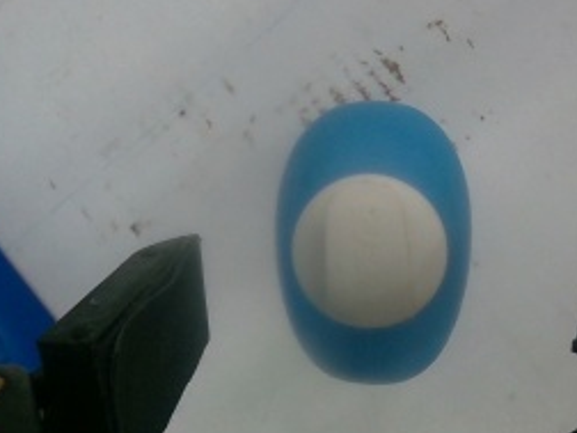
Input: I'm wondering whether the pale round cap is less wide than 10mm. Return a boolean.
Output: False
